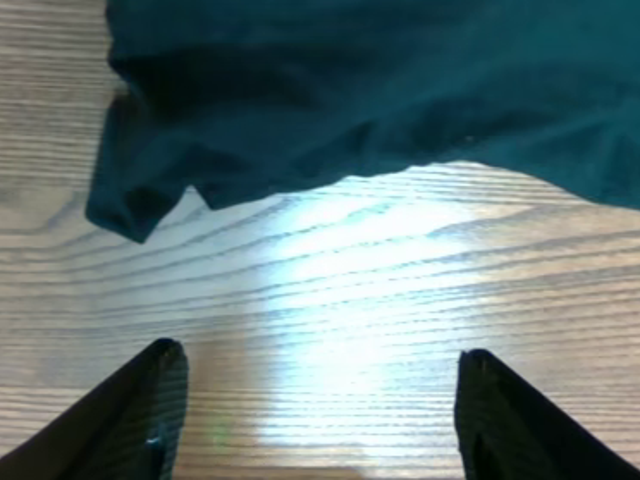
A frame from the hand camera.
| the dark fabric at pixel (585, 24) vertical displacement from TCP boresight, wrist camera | 25 millimeters up. |
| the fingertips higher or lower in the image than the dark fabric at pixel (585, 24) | Lower. |
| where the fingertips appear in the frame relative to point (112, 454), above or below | Above. |
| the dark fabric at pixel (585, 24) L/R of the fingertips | Right. |
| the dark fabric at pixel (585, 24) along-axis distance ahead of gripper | 165 millimeters. |
